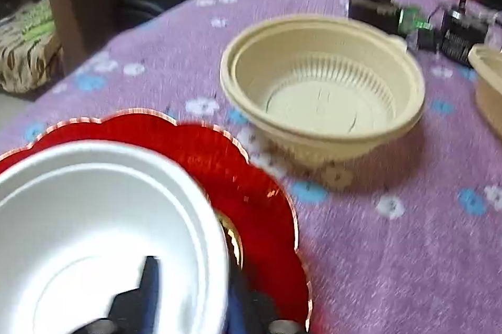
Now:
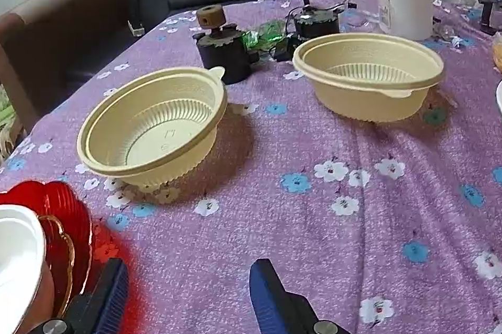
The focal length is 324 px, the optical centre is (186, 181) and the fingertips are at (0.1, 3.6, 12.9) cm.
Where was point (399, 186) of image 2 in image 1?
out of view
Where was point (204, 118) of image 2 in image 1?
[370, 92]
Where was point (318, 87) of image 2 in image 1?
[494, 102]
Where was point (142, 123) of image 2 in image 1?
[286, 72]
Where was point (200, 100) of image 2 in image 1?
[367, 68]
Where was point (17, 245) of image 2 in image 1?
[115, 207]
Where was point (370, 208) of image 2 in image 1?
out of view
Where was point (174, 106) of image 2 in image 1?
[328, 63]
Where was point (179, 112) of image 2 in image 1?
[335, 74]
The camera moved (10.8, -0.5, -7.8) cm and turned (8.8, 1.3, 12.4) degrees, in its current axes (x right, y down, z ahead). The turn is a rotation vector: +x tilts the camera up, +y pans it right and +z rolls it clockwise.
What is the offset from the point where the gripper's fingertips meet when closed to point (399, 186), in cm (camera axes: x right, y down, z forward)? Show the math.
Match in image 1: out of view, so can't triangulate
Depth ~ 19.8 cm
Right of the camera ~ 15.4 cm
Down from the camera ~ 0.4 cm
Offset = (right, down, depth) - fingertips = (15.4, 0.4, 19.8) - (0.1, 3.6, 12.9) = (15.3, -3.2, 6.9) cm
Between the fingers? no
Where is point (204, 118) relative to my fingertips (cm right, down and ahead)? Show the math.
Match in image 1: (370, 92)
Lens distortion: too large to triangulate
Depth ~ 31.7 cm
Right of the camera = (x - centre x) * depth / focal length = (204 - 186) * 31.7 / 324 = 1.8 cm
Down from the camera = (y - centre y) * depth / focal length = (118 - 181) * 31.7 / 324 = -6.2 cm
Offset = (right, down, depth) - fingertips = (1.8, -6.2, 31.7) - (0.1, 3.6, 12.9) = (1.7, -9.8, 18.8) cm
Between the fingers? no
